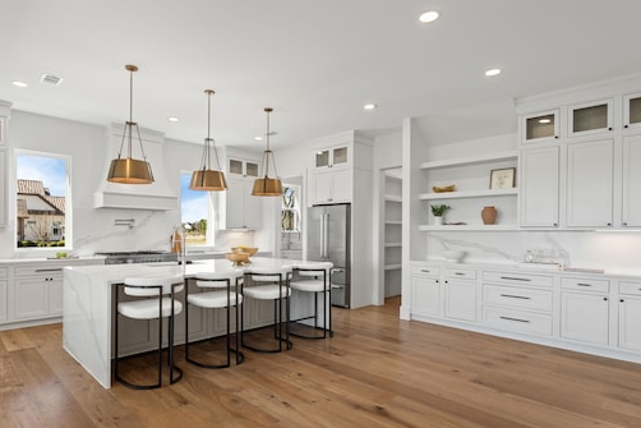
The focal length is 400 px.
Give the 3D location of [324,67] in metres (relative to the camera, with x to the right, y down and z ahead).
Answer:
(0.03, -1.37, 3.84)

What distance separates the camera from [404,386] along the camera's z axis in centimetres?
309

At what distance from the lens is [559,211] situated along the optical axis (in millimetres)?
4545

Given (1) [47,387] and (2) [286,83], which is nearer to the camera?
(1) [47,387]

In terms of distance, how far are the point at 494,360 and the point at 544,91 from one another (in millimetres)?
2899

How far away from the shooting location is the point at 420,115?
17.8 ft

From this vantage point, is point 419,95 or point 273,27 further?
point 419,95

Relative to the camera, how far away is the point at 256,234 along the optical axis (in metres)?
7.64

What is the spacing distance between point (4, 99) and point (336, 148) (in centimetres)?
442

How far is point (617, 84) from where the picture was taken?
14.0ft

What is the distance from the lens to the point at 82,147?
5521mm

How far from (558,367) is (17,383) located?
457 centimetres

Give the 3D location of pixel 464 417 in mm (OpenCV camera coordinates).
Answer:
(930, 1327, 2615)

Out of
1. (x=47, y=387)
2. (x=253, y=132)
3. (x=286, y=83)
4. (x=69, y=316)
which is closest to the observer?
(x=47, y=387)

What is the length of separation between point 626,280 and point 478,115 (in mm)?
2400

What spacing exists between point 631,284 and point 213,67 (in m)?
4.40

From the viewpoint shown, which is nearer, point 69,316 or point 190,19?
point 190,19

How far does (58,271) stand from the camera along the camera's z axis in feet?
15.7

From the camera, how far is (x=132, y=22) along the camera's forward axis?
2.90 m

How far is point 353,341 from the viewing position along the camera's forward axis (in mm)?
4290

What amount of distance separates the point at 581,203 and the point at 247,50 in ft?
12.2

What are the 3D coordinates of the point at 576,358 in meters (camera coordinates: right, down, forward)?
(2.47, 1.41, 4.01)

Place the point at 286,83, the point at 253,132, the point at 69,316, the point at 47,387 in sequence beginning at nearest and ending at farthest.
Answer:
the point at 47,387, the point at 69,316, the point at 286,83, the point at 253,132
